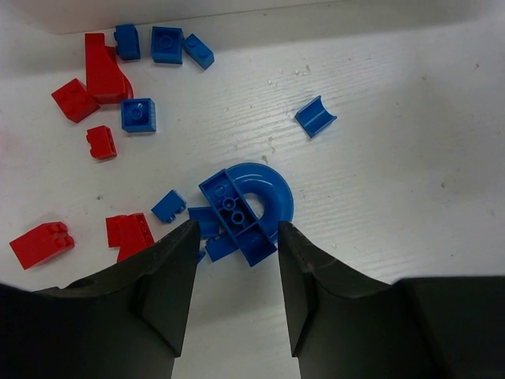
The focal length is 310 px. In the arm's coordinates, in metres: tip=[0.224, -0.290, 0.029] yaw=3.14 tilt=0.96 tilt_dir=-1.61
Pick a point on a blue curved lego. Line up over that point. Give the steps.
Blue curved lego: at (312, 116)
Going straight down, the gripper lands at: (242, 227)
Error right in the image ≈ 0.039 m
Error up in the image ≈ 0.059 m
Image right, in the arm's axes = (cos(yaw), sin(yaw)) = (cos(3.14), sin(3.14)) = (-1.000, 0.002)
Image up, in the arm's axes = (-sin(yaw), cos(yaw)) = (-0.002, -1.000)
Move = error right · image right + error up · image up = 0.039 · (-1.000, 0.002) + 0.059 · (-0.002, -1.000) = (-0.039, -0.059) m
Target = tip + move = (0.224, -0.290) + (-0.039, -0.059) = (0.185, -0.349) m
Length of the move = √((-0.039)² + (-0.059)²) = 0.071 m
Lined up already (within 0.02 m)? 0.071 ≥ 0.02, so no
